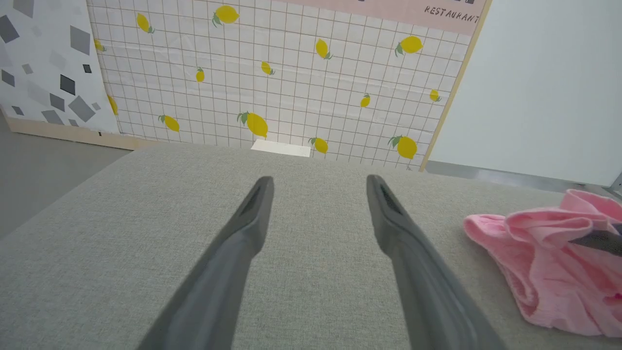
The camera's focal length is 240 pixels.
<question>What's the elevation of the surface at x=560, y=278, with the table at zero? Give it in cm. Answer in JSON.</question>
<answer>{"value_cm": 4.0}</answer>
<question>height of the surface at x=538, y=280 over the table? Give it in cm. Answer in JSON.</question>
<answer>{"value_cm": 3.3}</answer>
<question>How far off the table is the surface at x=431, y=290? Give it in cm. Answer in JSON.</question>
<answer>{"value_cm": 14.5}</answer>
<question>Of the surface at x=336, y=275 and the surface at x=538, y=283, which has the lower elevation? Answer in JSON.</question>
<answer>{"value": "surface at x=336, y=275"}</answer>
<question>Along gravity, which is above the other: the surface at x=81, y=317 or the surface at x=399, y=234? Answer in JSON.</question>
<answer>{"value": "surface at x=399, y=234"}</answer>
